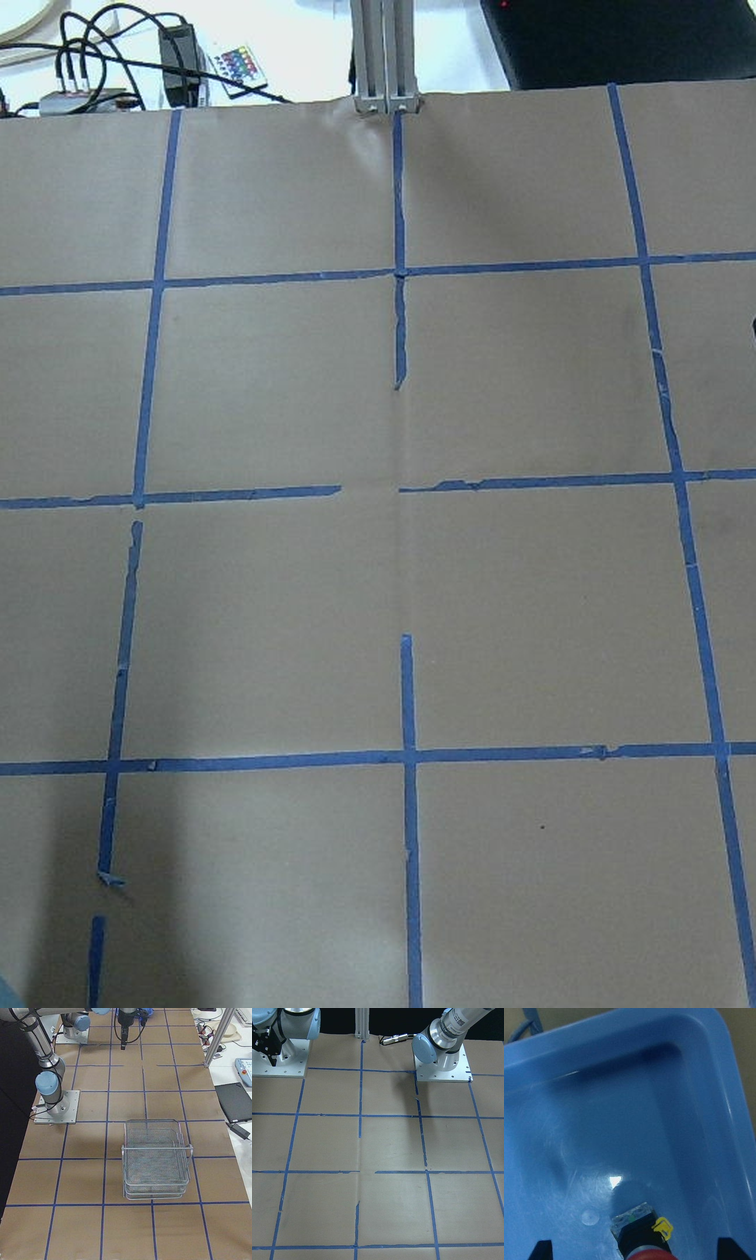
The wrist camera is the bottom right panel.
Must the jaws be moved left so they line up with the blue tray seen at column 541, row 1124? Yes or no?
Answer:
yes
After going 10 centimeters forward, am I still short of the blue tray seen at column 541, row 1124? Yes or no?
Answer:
no
